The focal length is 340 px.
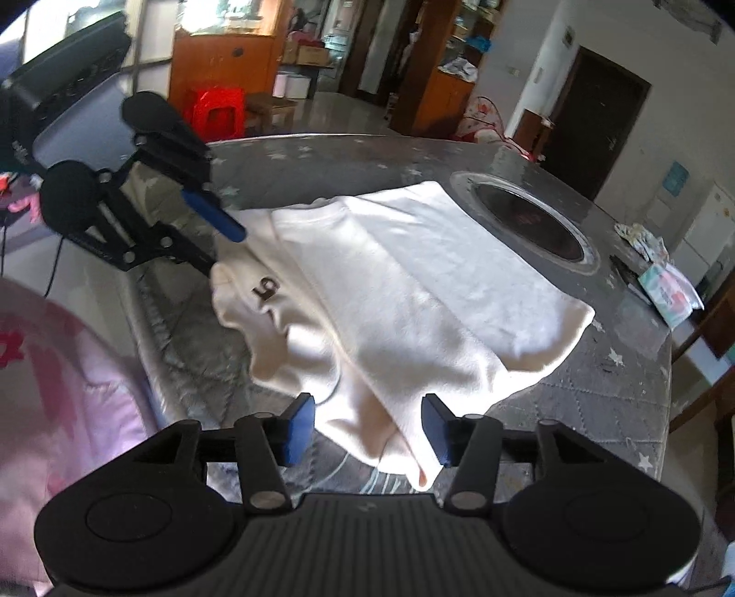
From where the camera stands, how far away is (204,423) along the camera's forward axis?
0.169 meters

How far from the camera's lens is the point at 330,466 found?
173mm

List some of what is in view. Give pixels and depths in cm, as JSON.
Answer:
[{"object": "grey quilted counter", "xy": [611, 381], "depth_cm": 28.9}, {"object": "folded cream cotton garment", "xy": [414, 294], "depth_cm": 26.2}]

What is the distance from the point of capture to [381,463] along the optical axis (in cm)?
16.7

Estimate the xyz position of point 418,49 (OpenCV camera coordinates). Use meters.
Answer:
(0.529, -2.728, 2.651)

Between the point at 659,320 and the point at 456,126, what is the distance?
12.515ft

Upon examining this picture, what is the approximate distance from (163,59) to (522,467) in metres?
2.138

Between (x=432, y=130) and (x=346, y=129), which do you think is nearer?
(x=346, y=129)

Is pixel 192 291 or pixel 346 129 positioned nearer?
pixel 192 291

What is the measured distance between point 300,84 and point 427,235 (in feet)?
13.425

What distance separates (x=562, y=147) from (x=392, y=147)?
168.02 inches

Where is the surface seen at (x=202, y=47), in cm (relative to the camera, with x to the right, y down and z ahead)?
(-94.8, -156.3, 133.3)

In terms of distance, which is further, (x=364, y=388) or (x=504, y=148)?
(x=504, y=148)

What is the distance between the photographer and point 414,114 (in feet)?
10.018

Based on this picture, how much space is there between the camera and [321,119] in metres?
2.994

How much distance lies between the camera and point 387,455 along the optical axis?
167 millimetres

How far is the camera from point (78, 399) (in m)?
0.190

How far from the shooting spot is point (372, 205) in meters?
0.366
